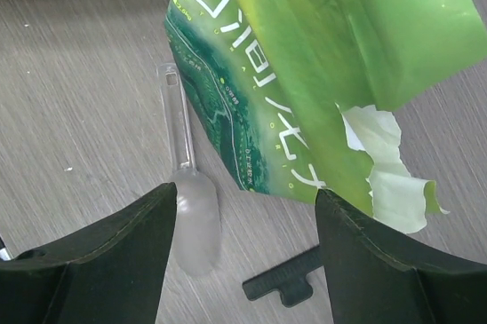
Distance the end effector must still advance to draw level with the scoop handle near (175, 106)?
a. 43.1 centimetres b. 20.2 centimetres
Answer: b
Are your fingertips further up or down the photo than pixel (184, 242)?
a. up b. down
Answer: a
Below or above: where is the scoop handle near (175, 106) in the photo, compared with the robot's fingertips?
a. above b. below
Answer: a
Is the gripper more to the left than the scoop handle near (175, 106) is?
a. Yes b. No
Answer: b
